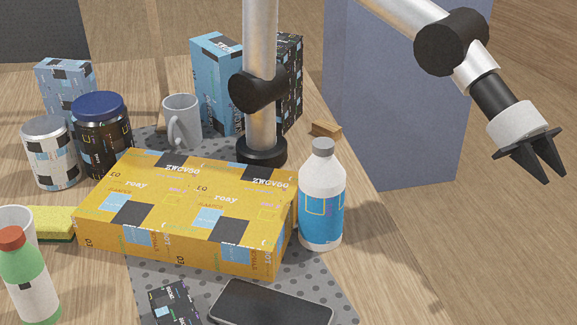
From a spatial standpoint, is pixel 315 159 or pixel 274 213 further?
pixel 274 213

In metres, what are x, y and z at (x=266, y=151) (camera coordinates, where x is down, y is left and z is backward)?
(-0.019, 0.038, -0.941)

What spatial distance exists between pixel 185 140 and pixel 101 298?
1.175ft

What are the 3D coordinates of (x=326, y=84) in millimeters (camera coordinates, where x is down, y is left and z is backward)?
(-306, -151, -2148)

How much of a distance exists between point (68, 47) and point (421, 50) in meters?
0.648

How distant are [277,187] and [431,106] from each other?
140.3cm

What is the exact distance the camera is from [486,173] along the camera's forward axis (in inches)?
93.77

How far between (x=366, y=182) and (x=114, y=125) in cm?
42.5

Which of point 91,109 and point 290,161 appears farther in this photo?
point 290,161

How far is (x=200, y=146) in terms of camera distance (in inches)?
40.03

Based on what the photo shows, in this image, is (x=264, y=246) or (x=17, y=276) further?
(x=264, y=246)

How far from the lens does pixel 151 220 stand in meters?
0.760

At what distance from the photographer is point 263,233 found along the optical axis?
738 millimetres

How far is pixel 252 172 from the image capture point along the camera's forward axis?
85.1 cm

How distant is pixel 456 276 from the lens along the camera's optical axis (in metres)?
1.894

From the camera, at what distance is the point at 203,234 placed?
2.419ft

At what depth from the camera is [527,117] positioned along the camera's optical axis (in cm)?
63.2

